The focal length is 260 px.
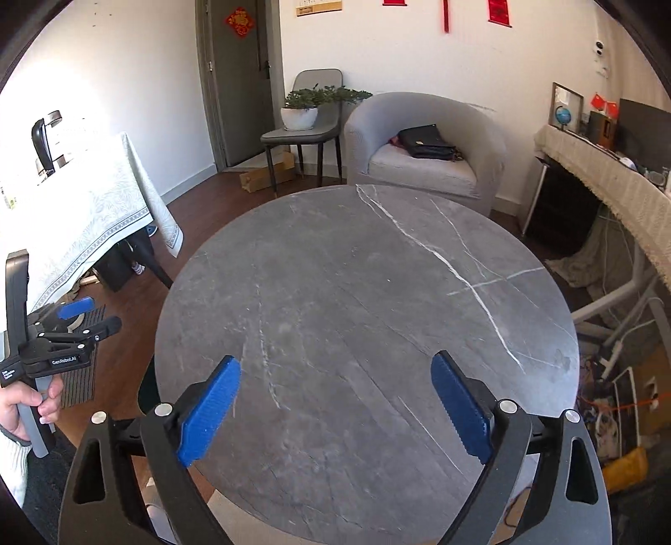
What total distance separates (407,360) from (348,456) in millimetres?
90

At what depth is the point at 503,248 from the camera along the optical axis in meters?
0.30

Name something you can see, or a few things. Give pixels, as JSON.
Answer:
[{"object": "tablecloth", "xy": [80, 210]}]

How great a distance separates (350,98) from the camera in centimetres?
118.5

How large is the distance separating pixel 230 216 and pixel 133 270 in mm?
678

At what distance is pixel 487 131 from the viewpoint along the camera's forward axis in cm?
83.3

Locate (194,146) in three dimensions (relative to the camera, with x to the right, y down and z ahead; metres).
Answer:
(-1.241, -1.202, 1.798)

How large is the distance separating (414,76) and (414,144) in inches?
22.12

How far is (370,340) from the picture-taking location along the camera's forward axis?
212 millimetres

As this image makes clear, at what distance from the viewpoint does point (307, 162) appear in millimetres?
1765

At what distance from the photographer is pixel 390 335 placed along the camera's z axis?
21.4 cm

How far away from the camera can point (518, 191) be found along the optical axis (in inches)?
50.90

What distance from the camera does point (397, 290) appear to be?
0.830 feet

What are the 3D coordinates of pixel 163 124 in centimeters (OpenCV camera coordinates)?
(-136.5, -126.1, 141.8)

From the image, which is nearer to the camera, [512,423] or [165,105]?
[512,423]

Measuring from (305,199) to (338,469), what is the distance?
372 mm

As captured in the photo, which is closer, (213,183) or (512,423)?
(512,423)

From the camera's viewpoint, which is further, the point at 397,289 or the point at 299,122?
the point at 299,122
